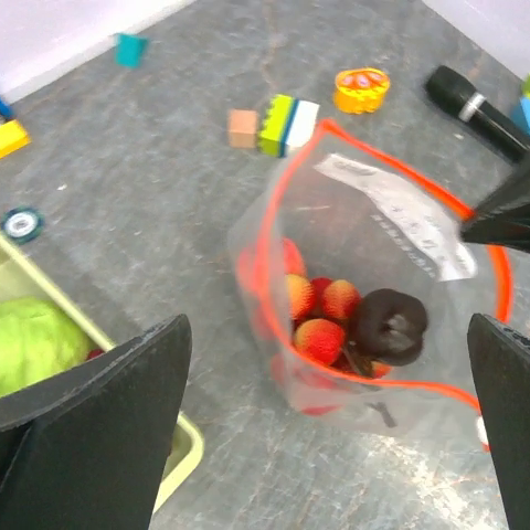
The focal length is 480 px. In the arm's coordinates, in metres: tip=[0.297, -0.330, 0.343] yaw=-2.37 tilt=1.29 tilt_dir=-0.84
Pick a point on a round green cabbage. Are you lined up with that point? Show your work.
Round green cabbage: pixel (13, 342)
Going straight down, the gripper lands at: (287, 423)
Error right in the image ≈ -0.207 m
Error up in the image ≈ 0.045 m
Image right, in the arm's axes = (cos(yaw), sin(yaw)) = (cos(-2.37), sin(-2.37)) = (-0.717, -0.697)
Image up, in the arm's axes = (-sin(yaw), cos(yaw)) = (0.697, -0.717)
Move = error right · image right + error up · image up = -0.207 · (-0.717, -0.697) + 0.045 · (0.697, -0.717) = (0.180, 0.112) m
Goal = tip + move = (0.297, -0.330) + (0.180, 0.112) = (0.477, -0.218) m
Distance to move = √(0.180² + 0.112²) = 0.212 m
Lined up (within 0.02 m)? 0.212 ≥ 0.02, so no
